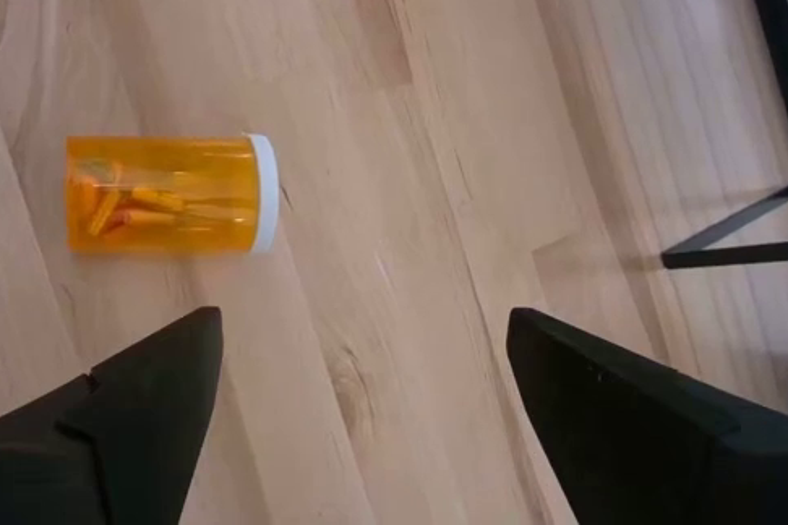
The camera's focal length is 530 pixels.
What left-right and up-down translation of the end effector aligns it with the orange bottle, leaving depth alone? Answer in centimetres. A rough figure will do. left: 6 cm; up: 1 cm
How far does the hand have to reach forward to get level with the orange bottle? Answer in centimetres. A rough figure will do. 8 cm
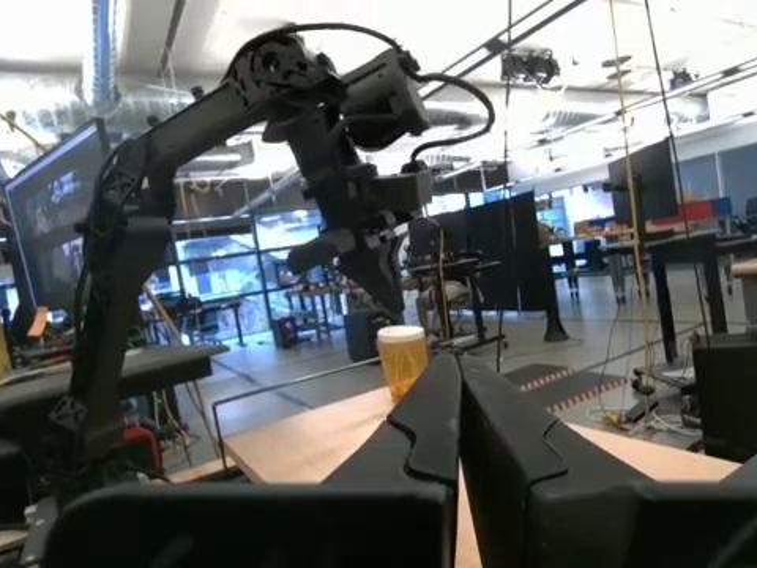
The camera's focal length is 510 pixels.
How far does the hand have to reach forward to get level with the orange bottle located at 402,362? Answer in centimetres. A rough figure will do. 33 cm
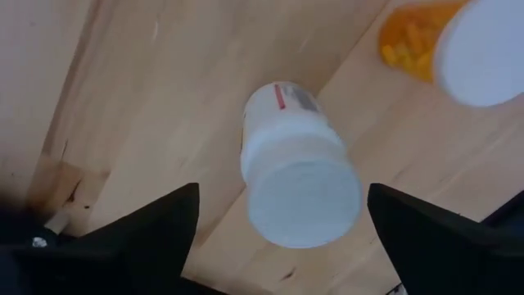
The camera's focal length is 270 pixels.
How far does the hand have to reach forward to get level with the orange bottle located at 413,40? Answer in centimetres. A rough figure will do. 4 cm
